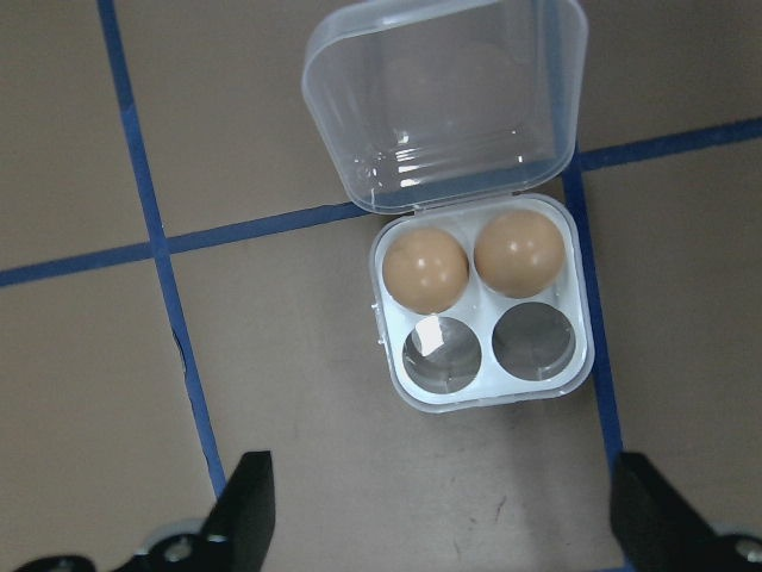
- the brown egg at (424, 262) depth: 246 mm
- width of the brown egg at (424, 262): 39 mm
